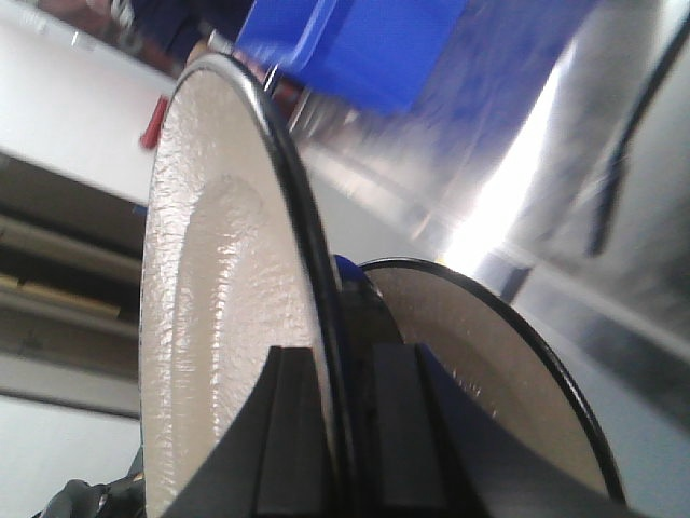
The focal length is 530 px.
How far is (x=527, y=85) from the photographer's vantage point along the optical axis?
517 millimetres

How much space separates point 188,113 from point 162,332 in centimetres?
10.6

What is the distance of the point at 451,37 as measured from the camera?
665mm

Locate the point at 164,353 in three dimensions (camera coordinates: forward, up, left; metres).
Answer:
(0.245, -0.051, 0.083)

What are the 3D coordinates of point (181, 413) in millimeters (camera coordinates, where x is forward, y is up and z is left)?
(234, -75, 72)

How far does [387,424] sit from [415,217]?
0.512 meters

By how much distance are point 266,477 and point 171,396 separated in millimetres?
182

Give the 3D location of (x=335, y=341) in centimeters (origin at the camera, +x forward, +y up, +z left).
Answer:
(9.6, -1.8, 0.2)

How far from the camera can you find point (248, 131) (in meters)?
0.164

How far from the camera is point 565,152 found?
44.3 cm

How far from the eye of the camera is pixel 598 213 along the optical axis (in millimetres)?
380

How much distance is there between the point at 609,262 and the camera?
0.357 m

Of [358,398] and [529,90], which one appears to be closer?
[358,398]

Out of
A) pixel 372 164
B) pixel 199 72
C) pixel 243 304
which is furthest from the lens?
pixel 372 164

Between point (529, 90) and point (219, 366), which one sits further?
point (529, 90)

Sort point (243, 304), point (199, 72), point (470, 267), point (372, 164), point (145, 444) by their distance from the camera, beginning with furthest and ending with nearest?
point (372, 164), point (470, 267), point (145, 444), point (243, 304), point (199, 72)

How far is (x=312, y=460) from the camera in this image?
78 mm

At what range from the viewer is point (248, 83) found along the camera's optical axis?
12.5 centimetres

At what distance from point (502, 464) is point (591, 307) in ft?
1.029

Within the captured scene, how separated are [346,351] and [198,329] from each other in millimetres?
152

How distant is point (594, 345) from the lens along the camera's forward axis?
34.0 cm

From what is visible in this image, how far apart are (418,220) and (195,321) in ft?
1.249

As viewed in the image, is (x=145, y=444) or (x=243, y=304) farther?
(x=145, y=444)
